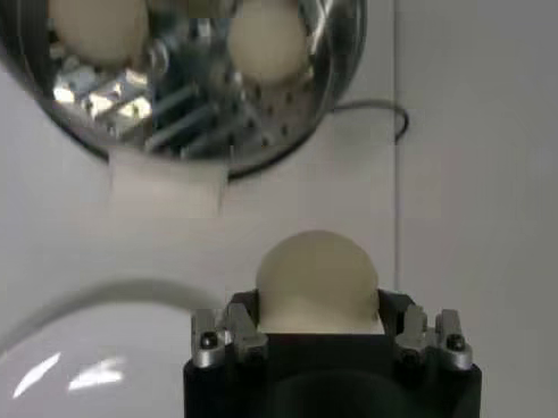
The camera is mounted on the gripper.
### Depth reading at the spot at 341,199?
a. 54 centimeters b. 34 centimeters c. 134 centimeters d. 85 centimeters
a. 54 centimeters

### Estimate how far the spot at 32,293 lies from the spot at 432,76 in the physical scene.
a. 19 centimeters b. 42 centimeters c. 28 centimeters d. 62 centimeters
d. 62 centimeters

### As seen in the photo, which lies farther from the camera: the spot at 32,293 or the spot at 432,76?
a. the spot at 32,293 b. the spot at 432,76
b. the spot at 432,76

